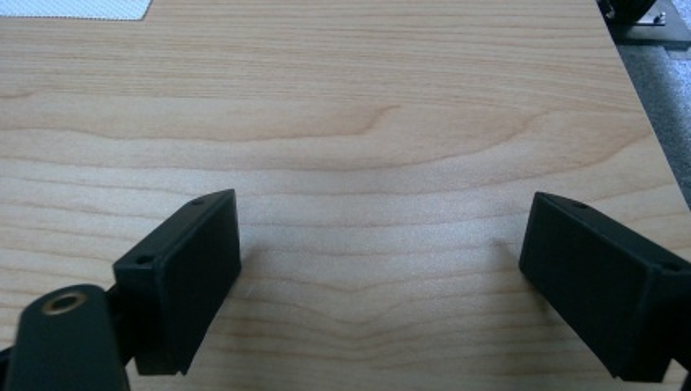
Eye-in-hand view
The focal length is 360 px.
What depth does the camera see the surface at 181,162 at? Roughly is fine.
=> 0.15 metres or so.
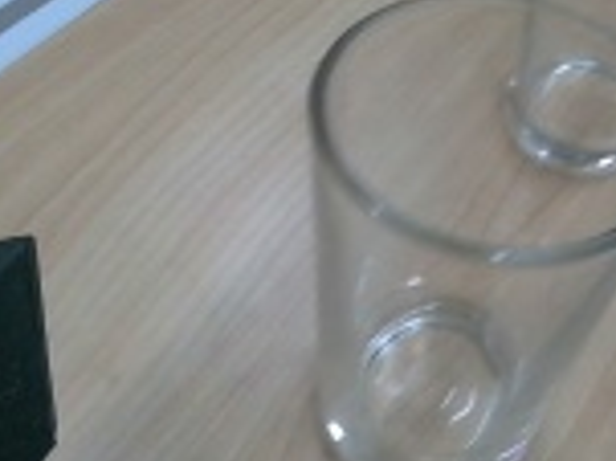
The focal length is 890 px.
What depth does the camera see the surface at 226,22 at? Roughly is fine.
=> 0.33 metres or so.
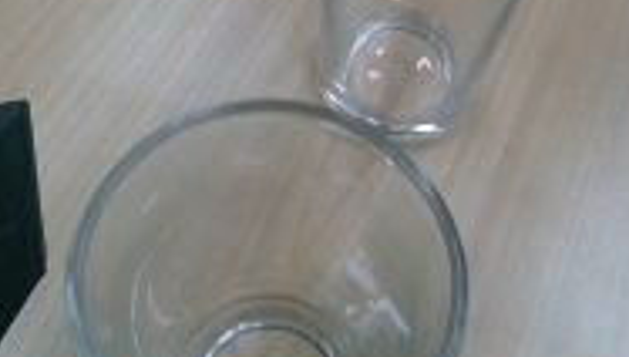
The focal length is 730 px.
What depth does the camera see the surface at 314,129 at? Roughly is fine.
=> 0.14 metres or so.
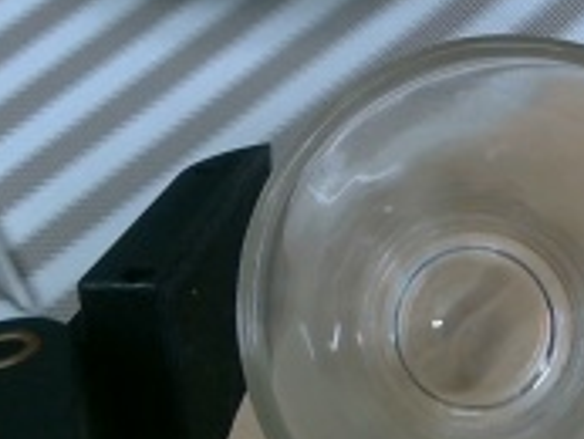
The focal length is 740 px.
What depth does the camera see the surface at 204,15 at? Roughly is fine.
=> 0.26 metres or so.
